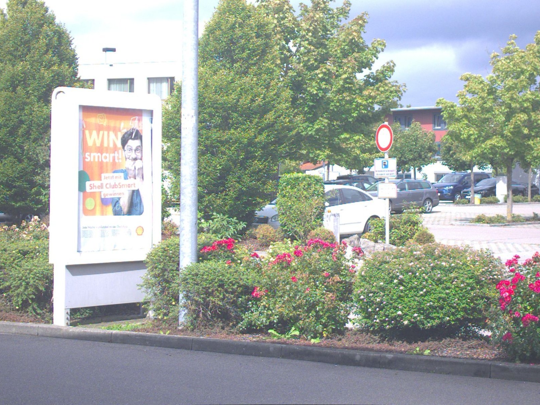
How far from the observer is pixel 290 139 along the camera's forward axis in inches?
1077

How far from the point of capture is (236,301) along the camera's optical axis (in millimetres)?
11647

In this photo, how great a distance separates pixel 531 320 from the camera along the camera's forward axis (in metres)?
9.21

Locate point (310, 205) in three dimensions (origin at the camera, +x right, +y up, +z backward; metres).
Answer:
(0.86, -0.06, -24.71)

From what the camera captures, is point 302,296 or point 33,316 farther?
point 33,316

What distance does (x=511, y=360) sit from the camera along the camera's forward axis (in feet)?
32.3

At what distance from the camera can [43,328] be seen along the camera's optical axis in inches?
474

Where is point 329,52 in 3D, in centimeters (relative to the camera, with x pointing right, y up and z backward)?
(160, 399, -3090)

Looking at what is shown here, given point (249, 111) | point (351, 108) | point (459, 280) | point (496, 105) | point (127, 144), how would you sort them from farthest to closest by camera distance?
point (496, 105) → point (351, 108) → point (249, 111) → point (127, 144) → point (459, 280)

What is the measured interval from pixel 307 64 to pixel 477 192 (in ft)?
120

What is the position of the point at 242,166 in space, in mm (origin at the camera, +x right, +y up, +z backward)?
(-620, 811, -26513)

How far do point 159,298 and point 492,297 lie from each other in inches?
191

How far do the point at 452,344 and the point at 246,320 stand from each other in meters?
2.44

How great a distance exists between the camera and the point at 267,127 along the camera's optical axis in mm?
26573

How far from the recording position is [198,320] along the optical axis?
11669 mm

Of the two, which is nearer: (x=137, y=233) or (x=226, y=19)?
(x=137, y=233)

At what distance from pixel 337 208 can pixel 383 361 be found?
63.9 feet

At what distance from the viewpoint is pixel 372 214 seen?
30.1 meters

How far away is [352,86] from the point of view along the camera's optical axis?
30687mm

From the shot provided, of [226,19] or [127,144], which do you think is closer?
[127,144]

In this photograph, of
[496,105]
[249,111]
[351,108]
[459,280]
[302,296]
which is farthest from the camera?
[496,105]

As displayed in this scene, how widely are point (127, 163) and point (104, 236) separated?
904 millimetres

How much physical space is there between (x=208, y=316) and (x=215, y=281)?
42cm
